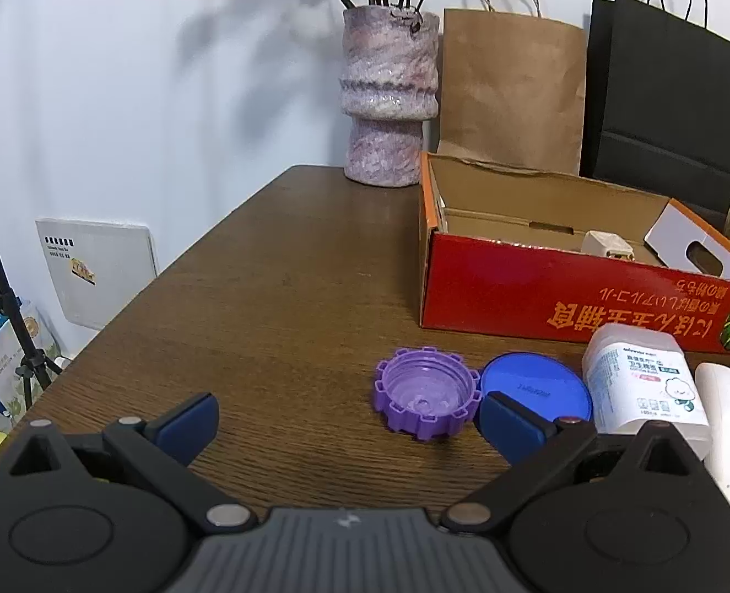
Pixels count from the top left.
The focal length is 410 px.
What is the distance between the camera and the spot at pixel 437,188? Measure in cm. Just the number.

44.2

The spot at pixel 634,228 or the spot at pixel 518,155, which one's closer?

spot at pixel 634,228

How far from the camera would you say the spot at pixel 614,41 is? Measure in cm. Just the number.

37.8

